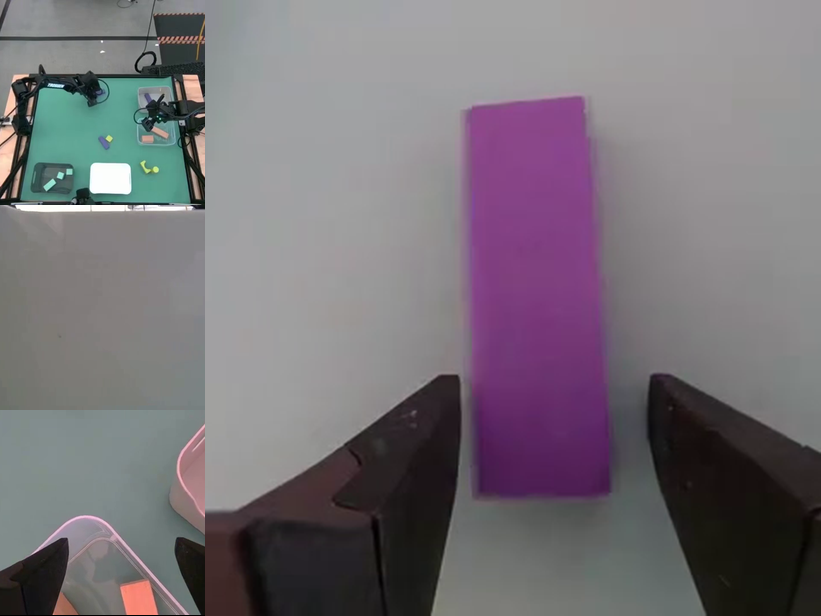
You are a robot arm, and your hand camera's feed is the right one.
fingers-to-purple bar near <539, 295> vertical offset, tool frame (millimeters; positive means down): -25
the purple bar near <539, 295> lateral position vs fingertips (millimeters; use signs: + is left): 4
